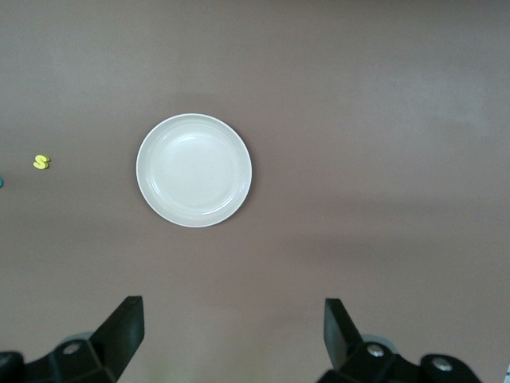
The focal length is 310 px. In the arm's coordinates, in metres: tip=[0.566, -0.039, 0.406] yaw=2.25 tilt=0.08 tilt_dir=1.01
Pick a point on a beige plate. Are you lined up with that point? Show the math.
Beige plate: pixel (194, 170)
Going straight down, the gripper lands at: (243, 185)
Error right in the picture ≈ -0.087 m
Error up in the picture ≈ 0.026 m
Picture right, in the arm's axes = (cos(yaw), sin(yaw)) = (cos(2.25), sin(2.25)) = (-0.628, 0.778)
Picture up, in the arm's axes = (-sin(yaw), cos(yaw)) = (-0.778, -0.628)
Move = error right × picture right + error up × picture up = -0.087 × (-0.628, 0.778) + 0.026 × (-0.778, -0.628) = (0.034, -0.084) m
New position = tip + move = (0.566, -0.039) + (0.034, -0.084) = (0.600, -0.123) m
Distance to move = √(0.034² + (-0.084)²) = 0.091 m
Lined up (within 0.02 m)? 0.091 ≥ 0.02, so no
